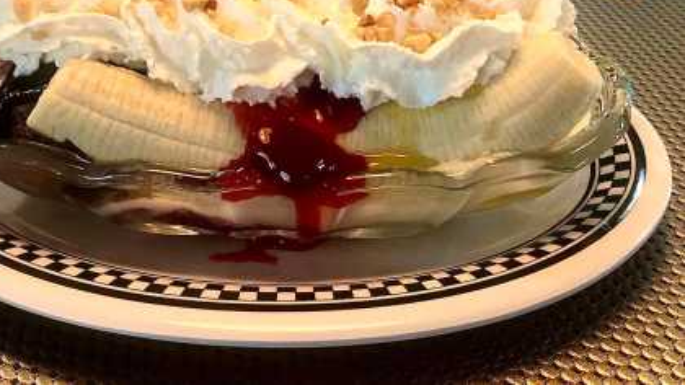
<question>Where along the depth axis is the white plate, counting from the camera?
a. 15.4 inches
b. 25.8 inches
c. 9.1 inches</question>
<answer>a. 15.4 inches</answer>
<question>Quick one: depth of the glass dish located at (x=271, y=217)?
a. 31.4 inches
b. 8.6 inches
c. 16.4 inches
d. 60.2 inches</question>
<answer>c. 16.4 inches</answer>
